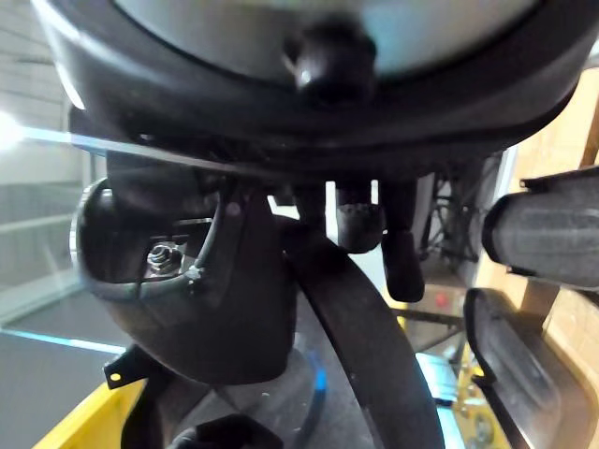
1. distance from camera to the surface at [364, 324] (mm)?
about 78 mm
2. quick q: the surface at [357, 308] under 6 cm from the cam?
no
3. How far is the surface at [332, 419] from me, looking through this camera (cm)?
about 8.6 cm
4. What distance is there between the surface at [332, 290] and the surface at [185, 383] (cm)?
about 12.5 cm
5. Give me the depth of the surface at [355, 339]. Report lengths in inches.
about 2.9 in
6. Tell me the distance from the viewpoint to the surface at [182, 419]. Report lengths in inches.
about 6.0 in
